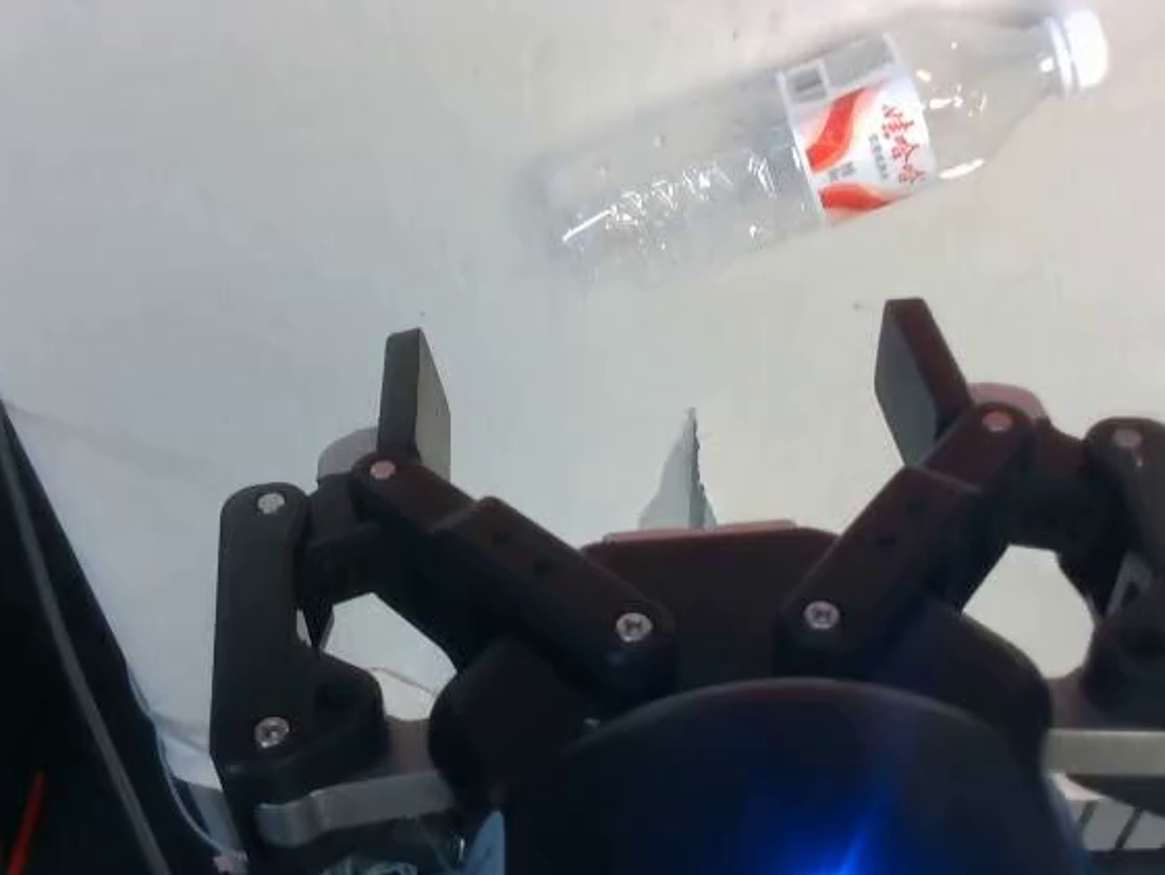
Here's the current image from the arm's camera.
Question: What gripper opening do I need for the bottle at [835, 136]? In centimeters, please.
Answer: Best guess: 6.9 centimeters.

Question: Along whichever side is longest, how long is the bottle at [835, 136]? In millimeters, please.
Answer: That's around 238 millimeters.

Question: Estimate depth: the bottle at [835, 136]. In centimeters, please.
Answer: The camera is 50.2 centimeters from the bottle at [835, 136].

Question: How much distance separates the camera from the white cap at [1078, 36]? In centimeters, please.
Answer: Somewhere near 48.9 centimeters.

